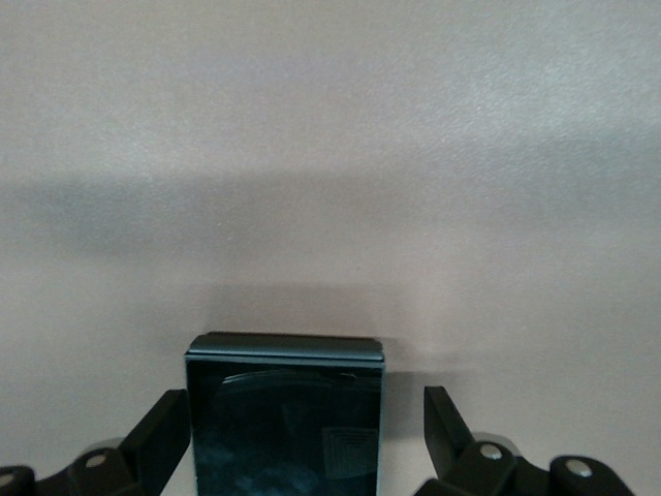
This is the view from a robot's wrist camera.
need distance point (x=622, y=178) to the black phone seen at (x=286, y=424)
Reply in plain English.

Estimated: 14.6 cm.

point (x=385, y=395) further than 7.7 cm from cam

Yes.

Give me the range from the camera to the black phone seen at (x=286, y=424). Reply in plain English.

Close to 14.6 cm.

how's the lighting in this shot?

Fairly dim and uneven, with soft shadows and a brighter sheen toward the upper right.

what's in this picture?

A dark, glossy device that looks like a folded phone sits on a plain pale grey surface between two black gripper fingers.

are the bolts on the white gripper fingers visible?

Yes, but the fingers are black.

